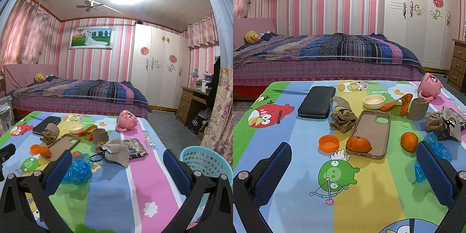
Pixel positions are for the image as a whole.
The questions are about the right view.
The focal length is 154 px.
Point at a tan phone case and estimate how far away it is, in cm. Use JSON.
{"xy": [373, 132], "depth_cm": 32.4}
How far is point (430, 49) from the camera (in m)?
2.428
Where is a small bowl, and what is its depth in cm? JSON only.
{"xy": [374, 101], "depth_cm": 42.5}
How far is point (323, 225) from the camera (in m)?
0.149
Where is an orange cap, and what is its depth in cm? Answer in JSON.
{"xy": [328, 143], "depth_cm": 29.1}
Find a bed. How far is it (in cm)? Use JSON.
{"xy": [316, 57], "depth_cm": 115.2}
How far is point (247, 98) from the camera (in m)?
1.319
